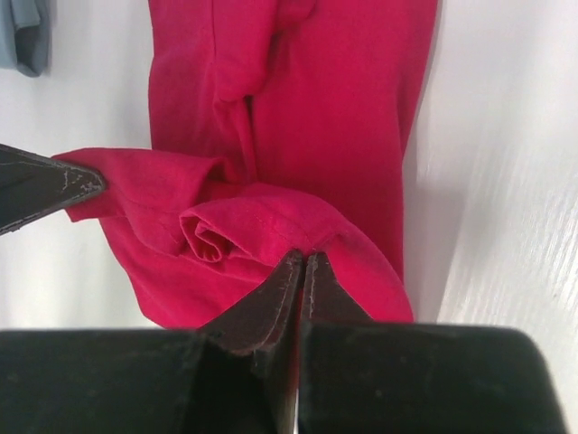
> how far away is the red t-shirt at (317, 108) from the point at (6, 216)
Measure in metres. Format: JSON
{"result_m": 0.182}
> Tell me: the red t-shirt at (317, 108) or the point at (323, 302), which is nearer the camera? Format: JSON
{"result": "point at (323, 302)"}
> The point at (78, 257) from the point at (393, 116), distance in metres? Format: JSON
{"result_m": 0.337}
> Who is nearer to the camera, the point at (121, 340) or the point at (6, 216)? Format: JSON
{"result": "point at (121, 340)"}
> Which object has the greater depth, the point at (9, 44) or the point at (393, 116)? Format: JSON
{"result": "point at (9, 44)"}
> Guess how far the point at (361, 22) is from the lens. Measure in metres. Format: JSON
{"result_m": 0.201}
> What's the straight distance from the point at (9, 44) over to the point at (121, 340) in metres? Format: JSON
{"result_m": 0.424}
